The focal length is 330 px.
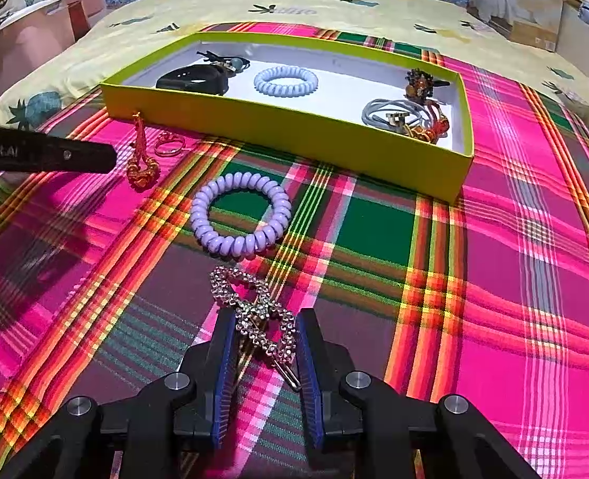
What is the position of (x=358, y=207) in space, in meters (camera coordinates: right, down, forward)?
(0.035, -0.017, 0.172)

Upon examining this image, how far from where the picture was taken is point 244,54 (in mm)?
305

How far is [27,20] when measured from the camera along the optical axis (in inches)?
22.00

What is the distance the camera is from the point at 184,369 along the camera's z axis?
0.08 metres

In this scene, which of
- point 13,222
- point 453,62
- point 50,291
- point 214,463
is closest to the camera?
point 214,463

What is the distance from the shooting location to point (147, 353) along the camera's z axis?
117mm

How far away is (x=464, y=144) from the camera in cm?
17.7

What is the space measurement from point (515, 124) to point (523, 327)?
22.9cm

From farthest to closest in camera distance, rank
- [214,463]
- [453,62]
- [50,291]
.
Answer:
[453,62] > [50,291] > [214,463]

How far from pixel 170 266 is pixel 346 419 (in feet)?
0.36

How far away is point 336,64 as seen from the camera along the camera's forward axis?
0.921ft

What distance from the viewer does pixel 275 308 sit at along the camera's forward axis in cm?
12.6

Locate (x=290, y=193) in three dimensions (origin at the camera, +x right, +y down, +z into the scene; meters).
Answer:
(-0.002, -0.025, 0.177)

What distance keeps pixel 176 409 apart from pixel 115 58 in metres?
0.70

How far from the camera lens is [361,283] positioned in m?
0.14

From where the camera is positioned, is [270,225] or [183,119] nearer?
[270,225]

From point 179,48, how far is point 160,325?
29.6 cm

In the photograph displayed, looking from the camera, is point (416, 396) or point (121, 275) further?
point (121, 275)

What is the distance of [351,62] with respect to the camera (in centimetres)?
27.4

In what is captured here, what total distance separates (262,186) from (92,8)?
1.62 m

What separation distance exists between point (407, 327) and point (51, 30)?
4.194ft

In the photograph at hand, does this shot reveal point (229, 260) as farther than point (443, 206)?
No

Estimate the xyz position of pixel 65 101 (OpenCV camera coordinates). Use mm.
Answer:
(-445, -276, 480)
